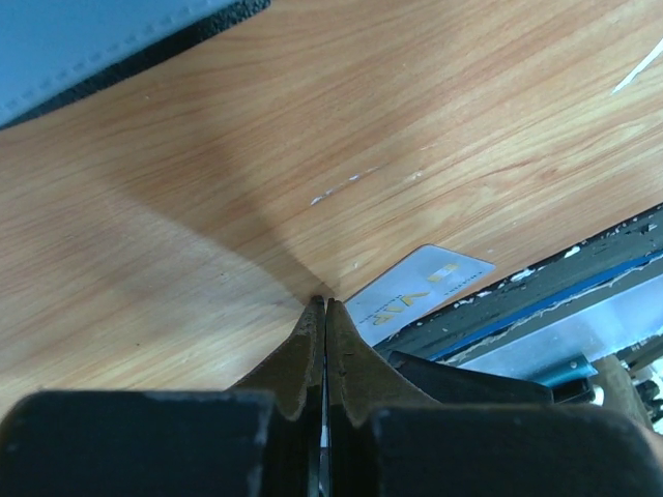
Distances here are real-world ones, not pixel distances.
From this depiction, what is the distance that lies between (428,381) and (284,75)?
6.97 inches

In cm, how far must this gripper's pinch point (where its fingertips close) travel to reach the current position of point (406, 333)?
8.0

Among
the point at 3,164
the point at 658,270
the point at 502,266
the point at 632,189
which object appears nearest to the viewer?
the point at 3,164

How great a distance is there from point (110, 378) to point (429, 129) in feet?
0.413

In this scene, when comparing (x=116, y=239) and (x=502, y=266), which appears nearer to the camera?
(x=116, y=239)

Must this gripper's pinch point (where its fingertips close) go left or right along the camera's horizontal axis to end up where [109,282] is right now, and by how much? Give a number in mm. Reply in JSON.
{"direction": "left", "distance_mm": 49}

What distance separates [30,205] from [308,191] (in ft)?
0.168

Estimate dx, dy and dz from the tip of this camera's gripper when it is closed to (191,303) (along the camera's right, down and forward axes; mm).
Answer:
(-36, -4, -28)

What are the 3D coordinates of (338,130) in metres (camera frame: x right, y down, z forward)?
(0.001, -0.022, 0.085)

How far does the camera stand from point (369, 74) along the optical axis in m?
0.076

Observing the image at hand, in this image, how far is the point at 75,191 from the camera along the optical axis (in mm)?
76

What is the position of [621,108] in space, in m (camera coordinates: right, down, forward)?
(0.072, -0.035, 0.111)

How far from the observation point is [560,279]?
225mm

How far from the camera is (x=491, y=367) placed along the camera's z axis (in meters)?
0.367

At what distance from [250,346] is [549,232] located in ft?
0.387

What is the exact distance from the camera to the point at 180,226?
9.3cm

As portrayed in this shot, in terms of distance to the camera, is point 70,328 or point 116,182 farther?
point 70,328

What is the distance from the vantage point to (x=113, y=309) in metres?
0.111

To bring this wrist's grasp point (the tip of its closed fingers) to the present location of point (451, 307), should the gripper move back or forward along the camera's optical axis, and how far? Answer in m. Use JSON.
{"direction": "forward", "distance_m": 0.058}

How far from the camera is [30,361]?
119mm

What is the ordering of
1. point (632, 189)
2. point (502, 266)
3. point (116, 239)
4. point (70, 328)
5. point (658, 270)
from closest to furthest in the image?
1. point (116, 239)
2. point (70, 328)
3. point (632, 189)
4. point (502, 266)
5. point (658, 270)

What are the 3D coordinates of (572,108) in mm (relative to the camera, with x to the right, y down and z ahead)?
(56, -33, 104)

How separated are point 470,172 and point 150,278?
0.269ft

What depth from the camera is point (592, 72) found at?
9.5cm

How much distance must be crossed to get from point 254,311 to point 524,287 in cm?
14.2

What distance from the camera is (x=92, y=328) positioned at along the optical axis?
11.5cm

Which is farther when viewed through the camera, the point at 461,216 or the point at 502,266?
the point at 502,266
